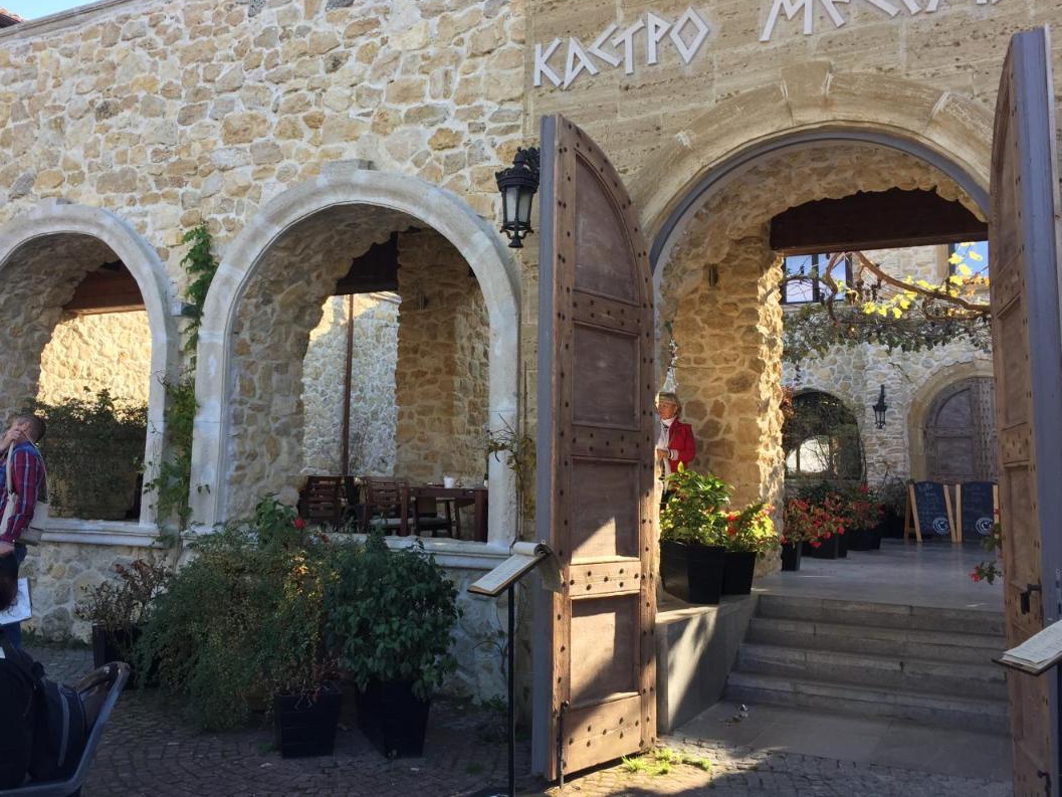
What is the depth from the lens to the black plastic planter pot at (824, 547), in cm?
953.9
